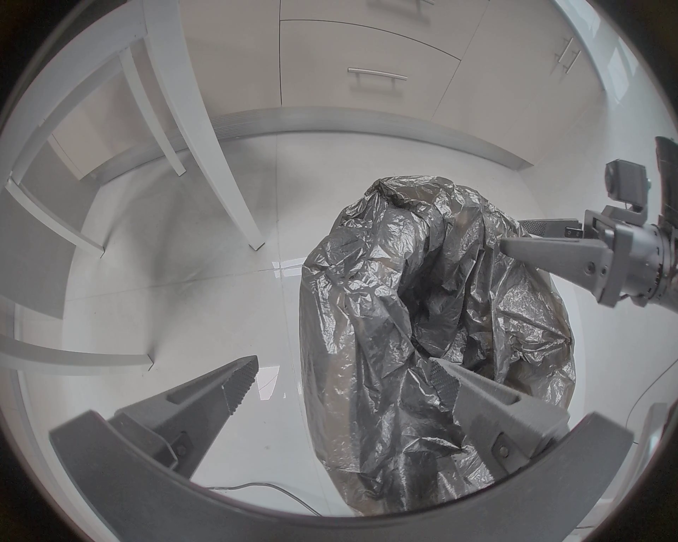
At what distance from the camera does the surface at x=192, y=344 appear? (in centimetres)
25.9 centimeters.
At what distance from the camera does the surface at x=342, y=245 appear? (in centimetres)
9.2 centimeters.
At what distance from the camera does the surface at x=436, y=187 appear? (in centimetres)
10.6 centimeters.
At what distance from the camera does the surface at x=426, y=200 appear? (in centimetres)
10.1 centimeters.
At what distance from the camera does the surface at x=418, y=119 appear? (in centimetres)
44.4 centimeters.
At what distance from the camera does the surface at x=366, y=144 appear? (in centimetres)
51.1 centimeters.
What depth would a depth sensor at the camera report for the surface at x=336, y=174? (in centimetres)
43.9 centimeters.
